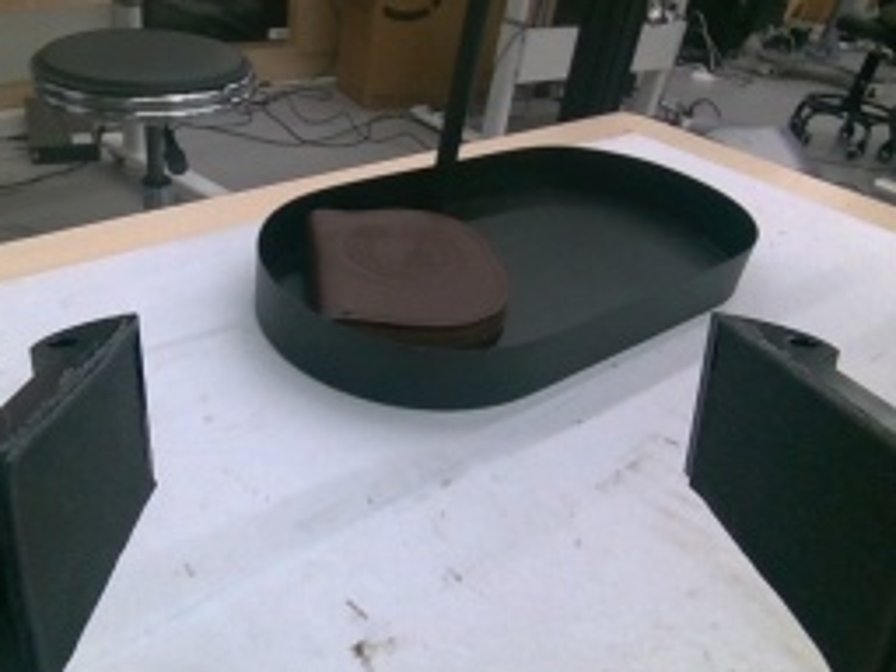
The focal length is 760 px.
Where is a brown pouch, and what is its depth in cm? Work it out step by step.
Pixel: (407, 267)
Edge pixels: (316, 278), (505, 278)
Size in pixels = 505 - 316 = 189 px
Actual size: about 8.5 cm
Depth = focal length * actual size / size in pixels = 760 * 8.5 / 189 = 34.2 cm
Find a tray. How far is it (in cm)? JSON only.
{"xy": [624, 243], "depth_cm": 45.2}
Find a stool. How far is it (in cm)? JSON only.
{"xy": [148, 78], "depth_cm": 102.2}
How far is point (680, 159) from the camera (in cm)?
60.2
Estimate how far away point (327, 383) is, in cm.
31.2
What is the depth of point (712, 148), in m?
0.664
